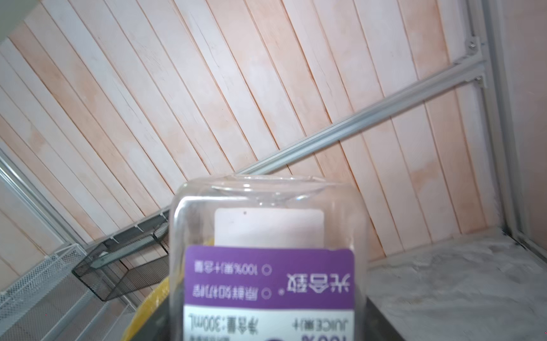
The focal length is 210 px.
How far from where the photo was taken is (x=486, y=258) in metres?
0.49

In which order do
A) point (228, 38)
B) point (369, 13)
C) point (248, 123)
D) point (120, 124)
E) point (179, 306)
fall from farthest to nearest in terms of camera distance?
point (120, 124) → point (248, 123) → point (228, 38) → point (369, 13) → point (179, 306)

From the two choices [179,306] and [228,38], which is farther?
[228,38]

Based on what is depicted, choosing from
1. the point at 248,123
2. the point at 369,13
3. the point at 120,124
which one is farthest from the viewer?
the point at 120,124

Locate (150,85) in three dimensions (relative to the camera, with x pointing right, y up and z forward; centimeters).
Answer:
(-31.2, 20.2, 52.0)

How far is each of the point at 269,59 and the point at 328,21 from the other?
13.5cm

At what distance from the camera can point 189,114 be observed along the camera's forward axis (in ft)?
1.76

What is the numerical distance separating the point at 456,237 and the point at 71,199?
1.13m

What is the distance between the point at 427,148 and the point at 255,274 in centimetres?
57.3

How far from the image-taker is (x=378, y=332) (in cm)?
6.5

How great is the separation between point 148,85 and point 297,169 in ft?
1.40

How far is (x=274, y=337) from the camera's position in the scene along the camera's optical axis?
0.06m

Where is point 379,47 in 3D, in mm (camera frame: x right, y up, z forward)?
(211, 233, 433)

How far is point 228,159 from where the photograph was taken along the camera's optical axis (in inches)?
22.53

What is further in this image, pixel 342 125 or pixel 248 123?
pixel 248 123

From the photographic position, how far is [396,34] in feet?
1.38

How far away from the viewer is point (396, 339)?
0.205 feet

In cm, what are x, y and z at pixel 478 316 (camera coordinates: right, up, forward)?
(37.9, -25.2, 41.8)

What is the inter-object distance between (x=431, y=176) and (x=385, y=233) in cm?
17.8

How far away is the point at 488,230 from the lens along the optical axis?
545 mm

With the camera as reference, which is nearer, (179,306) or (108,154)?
(179,306)

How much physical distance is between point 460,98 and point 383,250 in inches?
15.54

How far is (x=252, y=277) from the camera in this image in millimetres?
62
